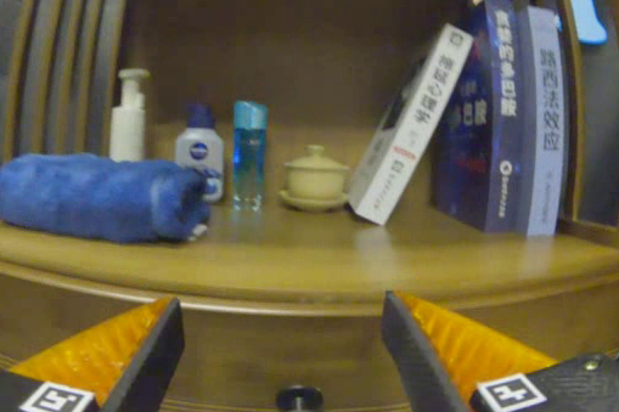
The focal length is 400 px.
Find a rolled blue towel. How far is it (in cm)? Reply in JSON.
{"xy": [99, 196], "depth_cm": 26.0}
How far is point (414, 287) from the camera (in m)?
0.204
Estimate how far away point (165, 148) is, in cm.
54.9
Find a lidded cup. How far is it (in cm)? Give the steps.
Location: (315, 178)
Edge pixels: (283, 176), (346, 179)
Size in pixels = √((346 - 283)² + (179 - 176)²) = 63 px
Physical size ≈ 7.2 cm
Distance from the camera = focal length · physical size / size in pixels = 400 · 7.2 / 63 = 45.7 cm
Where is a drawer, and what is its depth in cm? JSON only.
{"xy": [275, 377], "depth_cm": 18.3}
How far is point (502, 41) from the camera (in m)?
0.342
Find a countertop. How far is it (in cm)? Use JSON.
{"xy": [287, 255], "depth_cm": 26.7}
